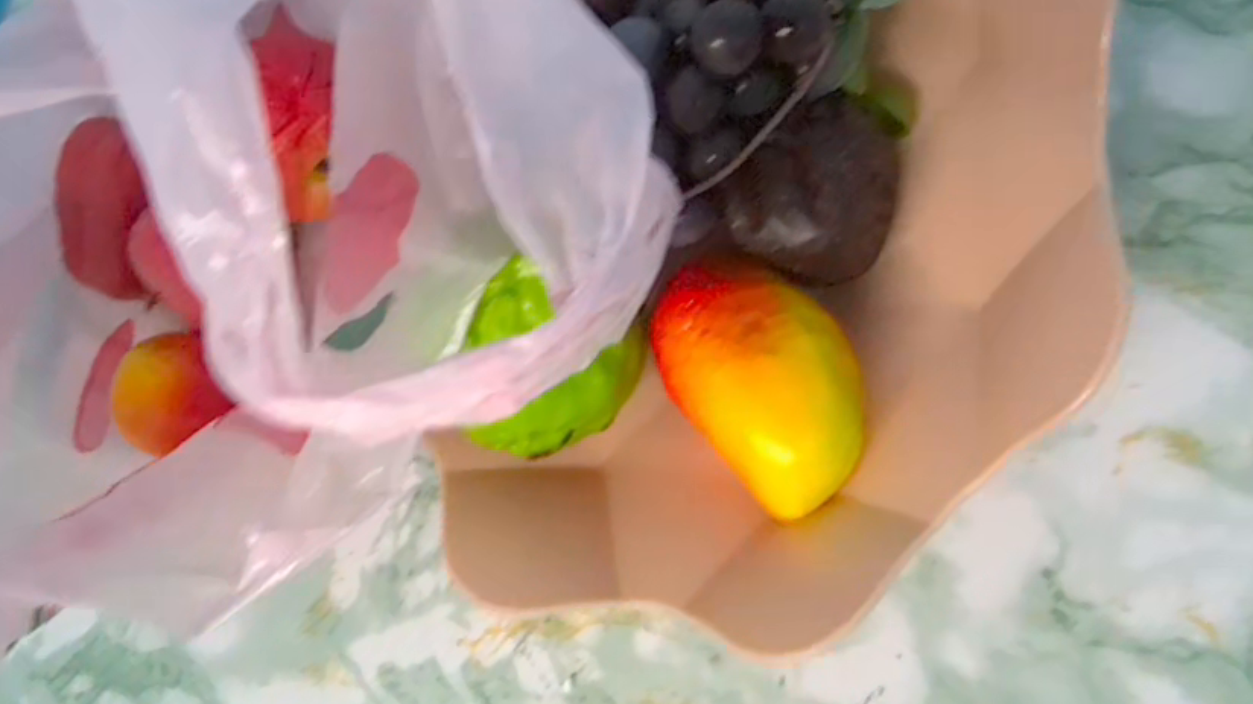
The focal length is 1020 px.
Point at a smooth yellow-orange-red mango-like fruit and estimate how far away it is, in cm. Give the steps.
Pixel: (748, 347)
Edges: (700, 431), (833, 317)
Size in pixels = √((833 − 700)² + (431 − 317)²) = 175 px
Real size ≈ 4.6 cm
Depth = focal length × real size ÷ size in pixels = 1020 × 4.6 ÷ 175 = 26.8 cm
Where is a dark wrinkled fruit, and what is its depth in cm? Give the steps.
Pixel: (809, 201)
Edges: (762, 261), (884, 134)
Size in pixels = √((884 − 762)² + (261 − 134)²) = 176 px
Real size ≈ 4.8 cm
Depth = focal length × real size ÷ size in pixels = 1020 × 4.8 ÷ 176 = 27.8 cm
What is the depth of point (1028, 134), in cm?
26.9
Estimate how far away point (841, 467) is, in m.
0.27
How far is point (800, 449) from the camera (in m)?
0.27
